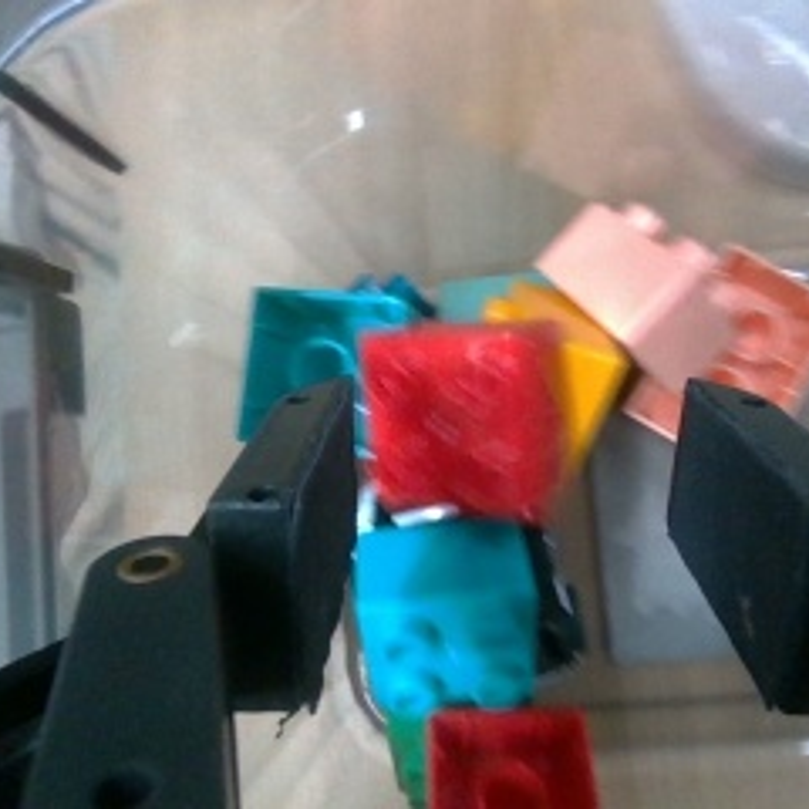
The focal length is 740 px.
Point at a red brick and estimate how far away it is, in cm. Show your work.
Location: (463, 419)
Opposite edges: (458, 324), (463, 509)
Size in pixels = sqrt((463 - 458)^2 + (509 - 324)^2) = 185 px
Real size ≈ 3.4 cm
Depth = focal length * real size / size in pixels = 740 * 3.4 / 185 = 13.6 cm
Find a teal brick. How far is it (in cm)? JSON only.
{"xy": [450, 608], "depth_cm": 13.2}
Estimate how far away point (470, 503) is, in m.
0.136
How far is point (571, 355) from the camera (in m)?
0.136
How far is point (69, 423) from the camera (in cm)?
10.4
